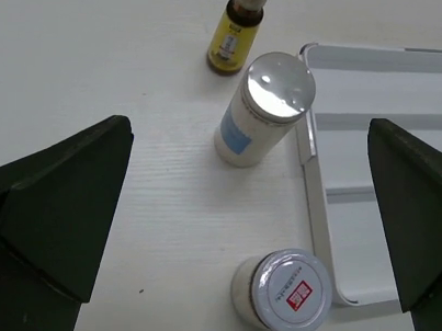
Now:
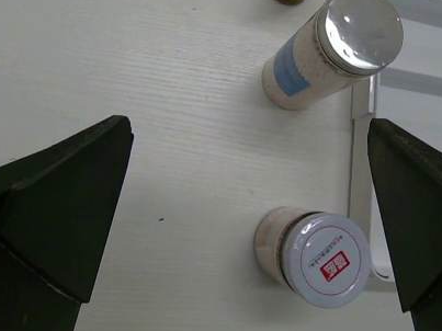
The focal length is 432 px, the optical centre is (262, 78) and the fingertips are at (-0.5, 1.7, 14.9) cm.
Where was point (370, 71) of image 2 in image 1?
[294, 118]
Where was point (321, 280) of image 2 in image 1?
[289, 311]
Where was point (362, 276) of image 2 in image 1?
[326, 301]
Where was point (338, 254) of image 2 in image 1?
[300, 284]
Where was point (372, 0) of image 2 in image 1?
[283, 60]
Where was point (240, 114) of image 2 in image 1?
[200, 179]
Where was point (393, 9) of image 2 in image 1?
[302, 64]
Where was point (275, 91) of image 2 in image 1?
[227, 152]
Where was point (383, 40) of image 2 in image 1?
[298, 90]
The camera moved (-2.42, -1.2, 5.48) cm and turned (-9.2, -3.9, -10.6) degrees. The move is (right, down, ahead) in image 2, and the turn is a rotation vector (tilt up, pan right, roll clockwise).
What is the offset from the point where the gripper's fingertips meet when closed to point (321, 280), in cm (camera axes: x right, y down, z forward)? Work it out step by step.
Match in image 1: (289, 311)
Lens distortion: small
With the camera's turn undone = (289, 311) rotated by (9.2, 3.9, 10.6) degrees = (281, 232)
Parallax in y = 232 - 280 = -48 px
Pixels from centre = 232 - 78 = 154 px
Depth = (focal length * move down - pixels from centre * move ahead) / parallax = (432 * (-1.2) - 154 * 5.48) / (-48) = (-518.4 - 843.92) / (-48) = -1362.32 / (-48) = 28.4 cm
Right of the camera = (x - centre x) * depth / focal length = (321 - 262) * 28.4 / 432 = 3.9 cm
Down from the camera = (y - centre y) * depth / focal length = (280 - 78) * 28.4 / 432 = 13.3 cm
From the fingertips = (right, down, depth) - fingertips = (3.9, 13.3, 28.4) - (-0.5, 1.7, 14.9) = (4.4, 11.6, 13.5) cm
Between the fingers? no
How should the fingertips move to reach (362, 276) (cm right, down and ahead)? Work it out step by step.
Match in image 1: (326, 301)
Lens distortion: small
With the camera's turn undone = (326, 301) rotated by (9.2, 3.9, 10.6) degrees = (317, 231)
Parallax in x = 317 - 362 = -45 px
Pixels from centre = 317 - 262 = 55 px
Depth = (focal length * move right - pixels from centre * move ahead) / parallax = (432 * (-2.42) - 55 * 5.48) / (-45) = (-1045.44 - 301.4) / (-45) = -1346.84 / (-45) = 29.9 cm
Right of the camera ≈ 7.0 cm
Down from the camera ≈ 13.9 cm
From the fingertips = (right, down, depth) - fingertips = (7.0, 13.9, 29.9) - (-0.5, 1.7, 14.9) = (7.5, 12.2, 15.0) cm
Between the fingers? no
